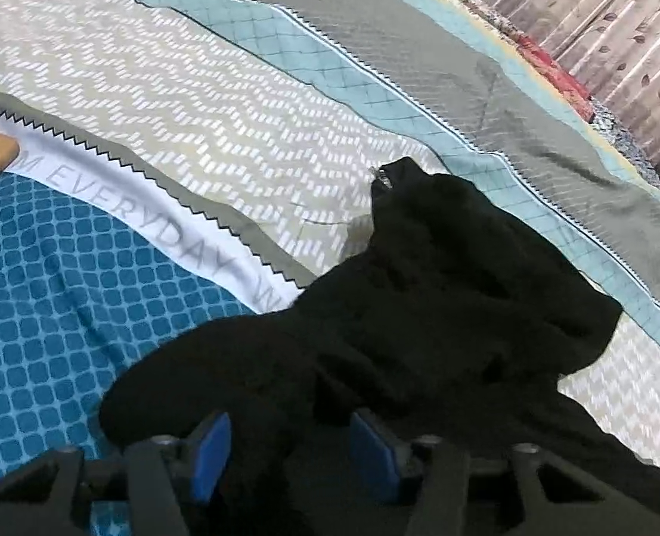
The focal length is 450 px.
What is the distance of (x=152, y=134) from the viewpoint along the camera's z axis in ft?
0.99

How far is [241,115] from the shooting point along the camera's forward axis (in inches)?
14.86

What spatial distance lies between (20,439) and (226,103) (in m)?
0.32

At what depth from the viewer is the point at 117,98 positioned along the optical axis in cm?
31.2

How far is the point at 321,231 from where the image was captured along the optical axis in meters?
0.34

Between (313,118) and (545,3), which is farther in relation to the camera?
(545,3)

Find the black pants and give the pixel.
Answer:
(434, 293)

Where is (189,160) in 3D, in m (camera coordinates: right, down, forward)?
(-0.100, -0.080, 0.304)

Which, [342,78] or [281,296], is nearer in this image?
[281,296]

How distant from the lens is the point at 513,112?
0.62m

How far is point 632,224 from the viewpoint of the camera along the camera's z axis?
654mm

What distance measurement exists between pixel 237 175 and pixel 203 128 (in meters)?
0.06

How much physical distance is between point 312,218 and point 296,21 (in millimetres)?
320

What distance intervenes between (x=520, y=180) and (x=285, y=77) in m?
0.35

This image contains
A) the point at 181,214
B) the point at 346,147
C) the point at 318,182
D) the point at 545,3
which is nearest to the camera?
the point at 181,214

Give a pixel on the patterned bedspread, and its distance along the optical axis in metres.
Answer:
(108,145), 0.269 metres

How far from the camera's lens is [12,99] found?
0.826 ft

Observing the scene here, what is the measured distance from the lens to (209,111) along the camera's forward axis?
357 millimetres

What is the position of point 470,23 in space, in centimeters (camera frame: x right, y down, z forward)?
(25.7, -44.4, 68.3)
